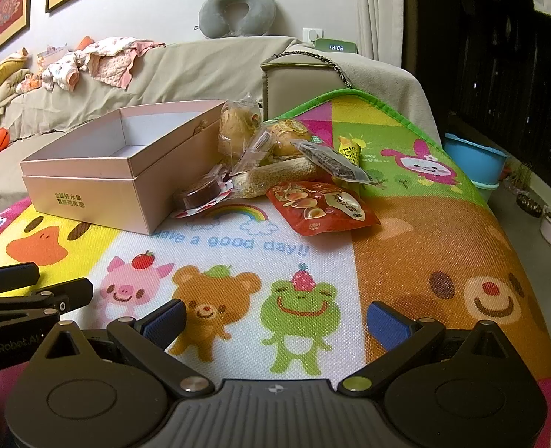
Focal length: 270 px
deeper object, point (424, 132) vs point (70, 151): point (424, 132)
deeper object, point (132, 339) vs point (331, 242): point (331, 242)
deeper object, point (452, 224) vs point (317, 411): point (452, 224)
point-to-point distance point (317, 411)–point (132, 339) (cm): 5.9
